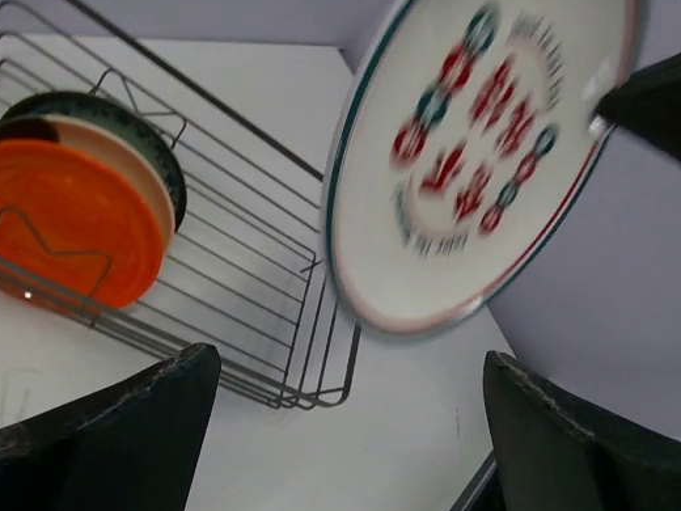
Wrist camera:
If the white plate at (451, 185) had to be moved to sit on the centre marker, should it go right or left?
Answer:
Left.
Is a rightward sweep from the image centre the one that risks meeting the white plate at (451, 185)?
Answer:
Yes.
